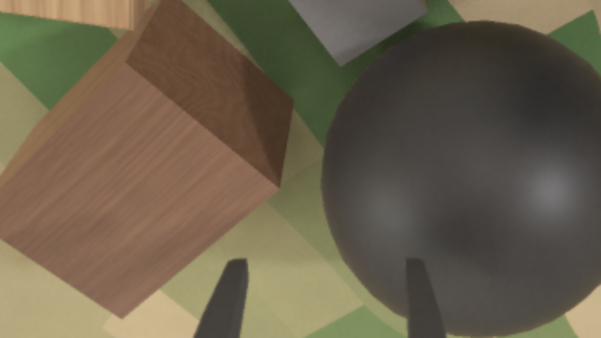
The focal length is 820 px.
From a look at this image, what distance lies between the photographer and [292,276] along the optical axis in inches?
9.22

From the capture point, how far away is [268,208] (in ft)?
0.728

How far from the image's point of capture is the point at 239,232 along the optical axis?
8.93 inches

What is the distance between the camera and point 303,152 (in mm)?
211

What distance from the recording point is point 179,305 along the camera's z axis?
0.243 metres

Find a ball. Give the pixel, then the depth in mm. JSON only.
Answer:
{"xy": [482, 176], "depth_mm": 140}

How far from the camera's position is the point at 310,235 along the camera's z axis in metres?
0.226

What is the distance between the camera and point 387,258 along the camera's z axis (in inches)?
5.97

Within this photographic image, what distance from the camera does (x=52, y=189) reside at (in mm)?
175
